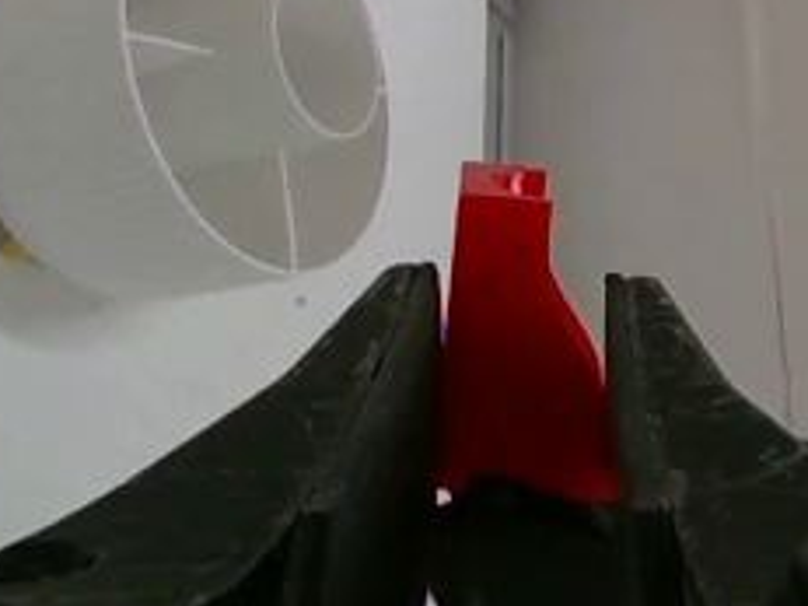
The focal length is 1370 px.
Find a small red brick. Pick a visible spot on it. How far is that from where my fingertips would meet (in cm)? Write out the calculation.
Where the fingertips would meet: pixel (519, 302), depth: about 14.9 cm
Small red brick: pixel (505, 345), depth: about 14.5 cm
Forward = object depth - fingertip depth = 14.5 - 14.9 = -0.4 cm
Right of the fingertips: about -0.1 cm
Down from the fingertips: about 0.4 cm
Distance = sqrt(forward^2 + right^2 + down^2) = sqrt((-0.4)^2 + (-0.1)^2 + 0.4^2) = 0.6 cm
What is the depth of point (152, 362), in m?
0.53
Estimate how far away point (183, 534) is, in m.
0.08
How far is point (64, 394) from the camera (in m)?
0.49
